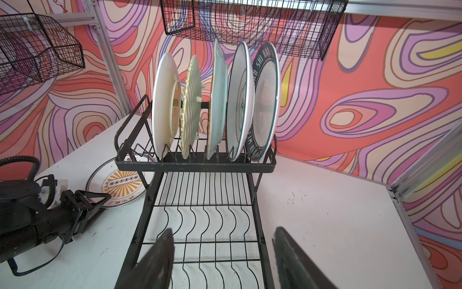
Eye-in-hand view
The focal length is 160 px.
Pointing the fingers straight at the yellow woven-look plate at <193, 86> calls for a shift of thirty-nine millimetres to the left and fifty millimetres up.
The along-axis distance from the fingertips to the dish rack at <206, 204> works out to two hundred seventy-six millimetres.
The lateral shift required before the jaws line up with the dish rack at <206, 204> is forty millimetres to the left.
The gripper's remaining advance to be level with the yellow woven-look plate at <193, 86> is one hundred ninety-three millimetres.
